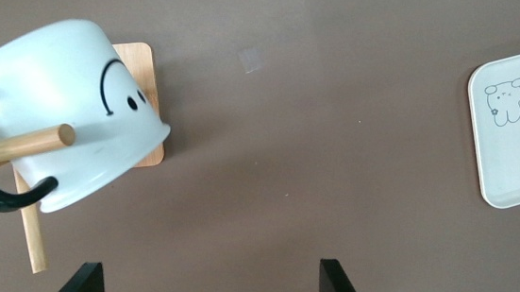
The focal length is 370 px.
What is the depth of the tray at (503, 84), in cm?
54.7
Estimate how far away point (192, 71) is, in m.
0.477
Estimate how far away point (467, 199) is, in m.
0.540
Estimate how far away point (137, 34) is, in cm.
46.3
